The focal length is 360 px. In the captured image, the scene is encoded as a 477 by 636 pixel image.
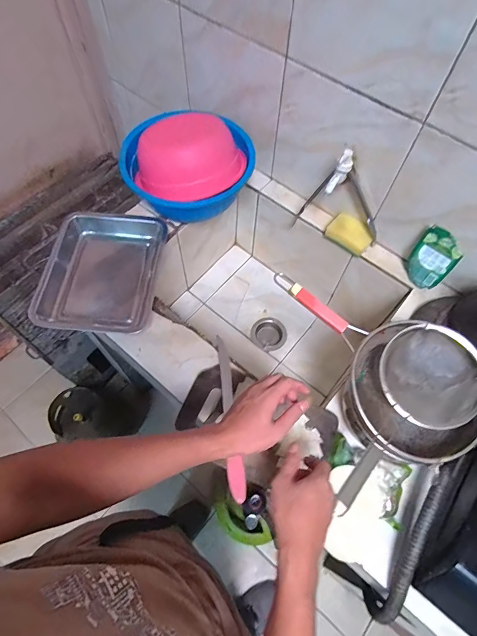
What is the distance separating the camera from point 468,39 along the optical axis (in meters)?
0.52

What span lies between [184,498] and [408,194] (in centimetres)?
120.8

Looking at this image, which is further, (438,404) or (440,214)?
(440,214)

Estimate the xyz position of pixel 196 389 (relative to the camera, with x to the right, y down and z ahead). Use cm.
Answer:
(-8.2, 14.0, 69.9)

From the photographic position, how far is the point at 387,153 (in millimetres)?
723

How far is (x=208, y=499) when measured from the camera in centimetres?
130.6

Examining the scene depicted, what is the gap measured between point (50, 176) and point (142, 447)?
3.998 ft

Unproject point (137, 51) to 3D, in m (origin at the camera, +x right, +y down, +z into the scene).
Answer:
(-0.283, -0.750, 1.011)

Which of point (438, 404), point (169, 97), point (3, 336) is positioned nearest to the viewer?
point (438, 404)

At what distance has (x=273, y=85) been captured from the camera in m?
0.78

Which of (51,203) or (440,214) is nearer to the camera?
(440,214)

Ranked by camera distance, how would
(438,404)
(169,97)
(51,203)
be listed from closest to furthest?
(438,404) → (169,97) → (51,203)

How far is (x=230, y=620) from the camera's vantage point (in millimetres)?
477

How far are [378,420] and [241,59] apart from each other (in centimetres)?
79.5

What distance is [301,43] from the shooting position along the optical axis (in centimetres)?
68.2

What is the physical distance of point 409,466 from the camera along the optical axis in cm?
63.7

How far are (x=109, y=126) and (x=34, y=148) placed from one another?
312mm

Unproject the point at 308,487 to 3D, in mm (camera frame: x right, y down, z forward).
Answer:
(89, 215, 455)

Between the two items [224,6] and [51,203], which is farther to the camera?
[51,203]

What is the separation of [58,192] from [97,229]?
0.63m

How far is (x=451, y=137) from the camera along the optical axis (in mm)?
624

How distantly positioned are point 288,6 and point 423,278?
59.9 centimetres

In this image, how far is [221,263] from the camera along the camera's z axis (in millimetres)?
1179
